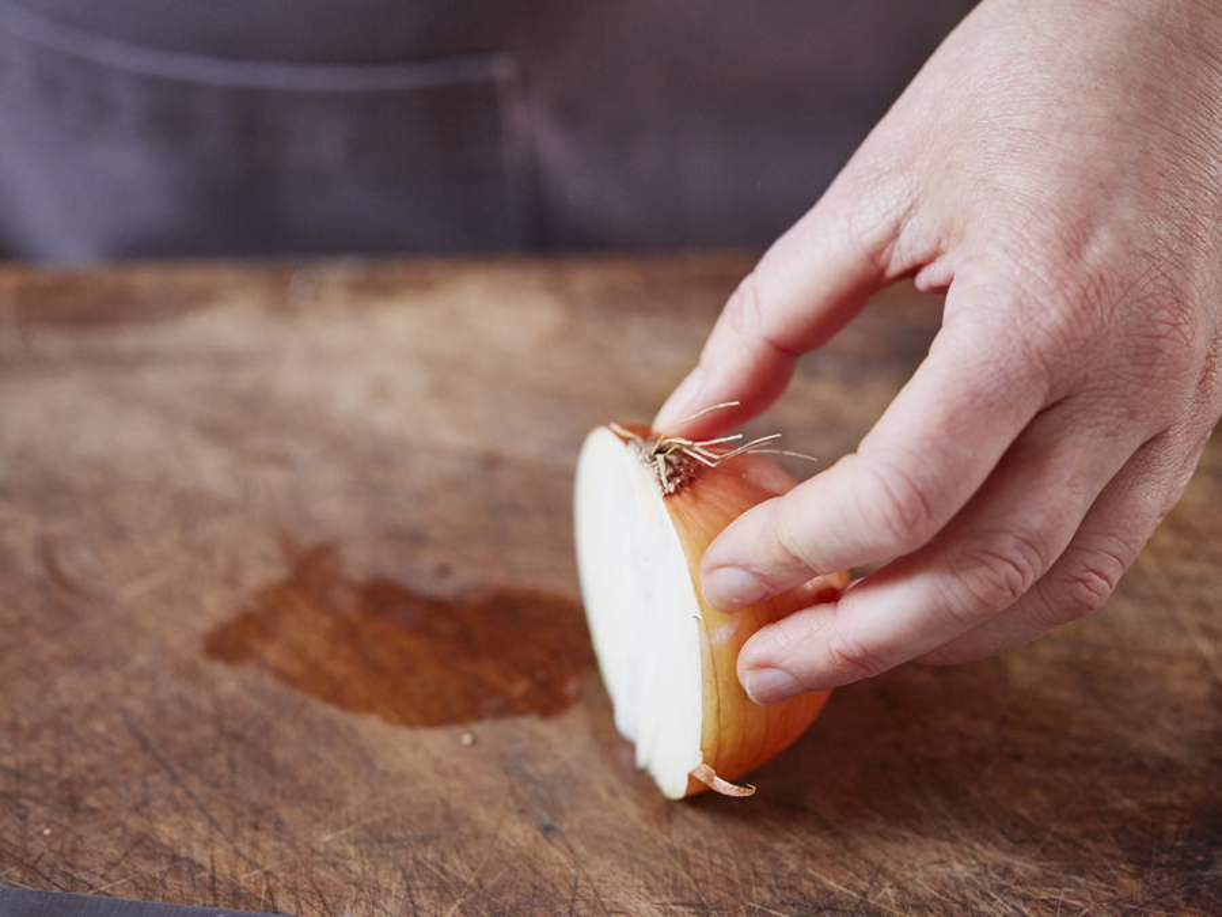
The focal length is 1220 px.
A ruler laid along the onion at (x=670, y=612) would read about 8 cm.
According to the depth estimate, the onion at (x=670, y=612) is 25 cm from the camera.
